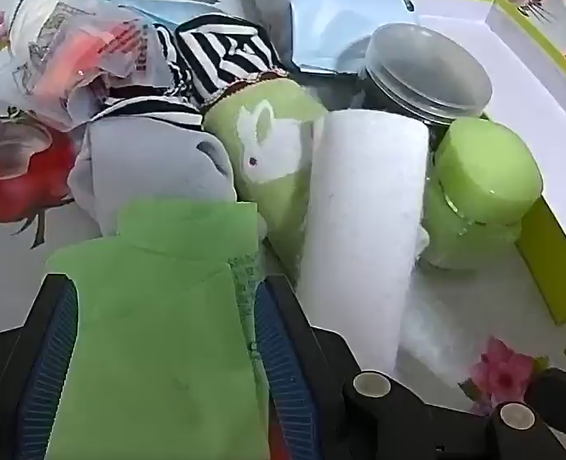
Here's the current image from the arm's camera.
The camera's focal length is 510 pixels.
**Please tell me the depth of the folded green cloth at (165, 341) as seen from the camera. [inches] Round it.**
Approx. 7 inches

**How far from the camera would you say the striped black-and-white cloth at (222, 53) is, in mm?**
Approx. 239 millimeters

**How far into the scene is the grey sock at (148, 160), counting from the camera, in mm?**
Approx. 185 millimeters

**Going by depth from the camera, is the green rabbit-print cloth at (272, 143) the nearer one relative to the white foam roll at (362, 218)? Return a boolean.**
False

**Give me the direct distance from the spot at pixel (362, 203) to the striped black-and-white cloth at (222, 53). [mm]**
Approx. 111 millimeters

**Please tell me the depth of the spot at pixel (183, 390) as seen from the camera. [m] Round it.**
Approx. 0.17 meters

